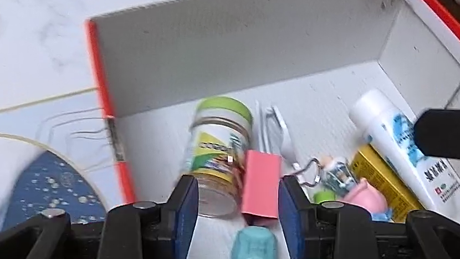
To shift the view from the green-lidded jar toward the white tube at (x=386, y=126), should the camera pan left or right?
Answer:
Right.
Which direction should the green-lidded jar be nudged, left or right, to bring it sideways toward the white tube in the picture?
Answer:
Right.
